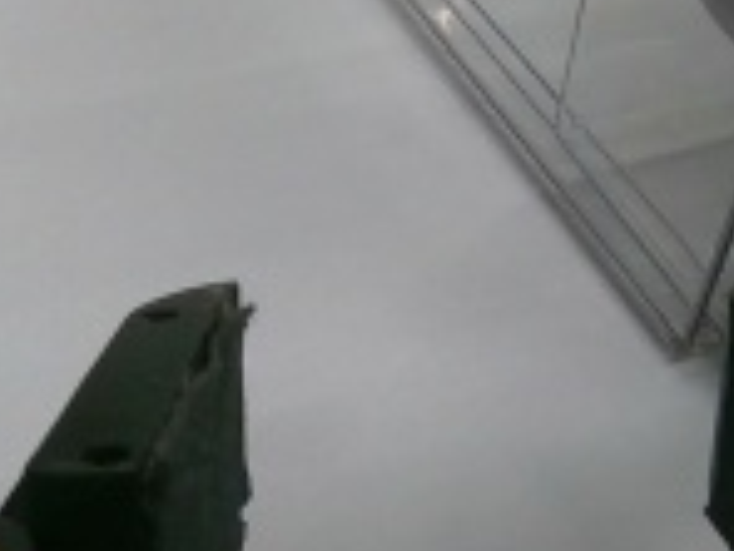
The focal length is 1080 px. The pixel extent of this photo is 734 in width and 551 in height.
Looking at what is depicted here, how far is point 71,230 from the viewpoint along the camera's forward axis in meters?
0.173

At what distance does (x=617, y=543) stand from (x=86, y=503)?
0.294 feet

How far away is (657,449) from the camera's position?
14.9 centimetres

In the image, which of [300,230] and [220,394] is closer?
[220,394]

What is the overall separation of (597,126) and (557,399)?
64 mm

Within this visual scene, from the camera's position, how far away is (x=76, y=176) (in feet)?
0.599

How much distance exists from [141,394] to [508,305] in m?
0.098

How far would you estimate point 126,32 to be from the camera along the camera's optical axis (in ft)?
0.694

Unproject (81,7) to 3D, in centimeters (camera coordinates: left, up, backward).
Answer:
(5.7, 5.3, -21.6)

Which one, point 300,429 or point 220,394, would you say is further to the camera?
point 300,429

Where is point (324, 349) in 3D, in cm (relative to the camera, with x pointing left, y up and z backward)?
(0.6, -1.1, -15.9)

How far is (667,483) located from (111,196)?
99mm

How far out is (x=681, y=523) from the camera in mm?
141

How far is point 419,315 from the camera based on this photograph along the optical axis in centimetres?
16.4

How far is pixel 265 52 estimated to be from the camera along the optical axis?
20.8 cm

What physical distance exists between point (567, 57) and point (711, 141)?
3.4 centimetres

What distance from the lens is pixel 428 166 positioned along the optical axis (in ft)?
0.616

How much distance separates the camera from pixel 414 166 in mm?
188

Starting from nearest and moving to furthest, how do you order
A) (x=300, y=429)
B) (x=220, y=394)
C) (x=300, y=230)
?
1. (x=220, y=394)
2. (x=300, y=429)
3. (x=300, y=230)

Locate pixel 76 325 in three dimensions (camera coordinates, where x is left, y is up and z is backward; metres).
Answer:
(0.043, -0.007, -0.160)

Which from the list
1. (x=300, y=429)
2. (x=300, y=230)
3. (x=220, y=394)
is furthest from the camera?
(x=300, y=230)
